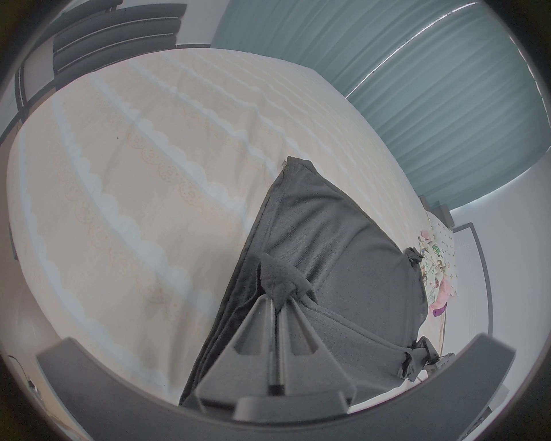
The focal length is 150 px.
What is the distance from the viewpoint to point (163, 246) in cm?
9.6

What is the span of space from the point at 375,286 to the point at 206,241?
0.823 ft

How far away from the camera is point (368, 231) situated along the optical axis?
0.782 ft

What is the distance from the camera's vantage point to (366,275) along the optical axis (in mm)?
198

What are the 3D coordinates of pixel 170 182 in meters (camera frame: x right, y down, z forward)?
(-0.091, -0.033, 0.113)

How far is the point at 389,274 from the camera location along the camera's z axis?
9.34 inches

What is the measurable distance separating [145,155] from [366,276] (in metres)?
0.31

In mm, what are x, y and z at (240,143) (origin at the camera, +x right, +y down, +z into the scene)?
(-42, -93, 166)

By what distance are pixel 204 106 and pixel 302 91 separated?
1.231ft

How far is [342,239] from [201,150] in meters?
0.20

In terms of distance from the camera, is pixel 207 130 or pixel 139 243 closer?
pixel 139 243

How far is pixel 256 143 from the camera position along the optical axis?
18.0cm

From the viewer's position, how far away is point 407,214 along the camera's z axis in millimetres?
489

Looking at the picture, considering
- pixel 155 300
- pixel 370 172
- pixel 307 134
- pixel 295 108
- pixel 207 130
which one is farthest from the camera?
pixel 370 172

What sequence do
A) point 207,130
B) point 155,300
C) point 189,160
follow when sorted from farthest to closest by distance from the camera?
point 207,130 → point 189,160 → point 155,300

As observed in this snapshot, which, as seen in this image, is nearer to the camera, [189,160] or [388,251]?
[189,160]

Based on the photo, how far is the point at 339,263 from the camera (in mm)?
177

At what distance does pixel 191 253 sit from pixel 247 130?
16.7 centimetres

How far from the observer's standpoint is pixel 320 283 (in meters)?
0.15

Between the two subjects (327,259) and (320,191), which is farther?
(320,191)

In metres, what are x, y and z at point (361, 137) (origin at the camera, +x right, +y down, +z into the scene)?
(0.345, -0.330, 0.494)

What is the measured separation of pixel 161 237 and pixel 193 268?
35mm

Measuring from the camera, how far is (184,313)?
8.8 cm
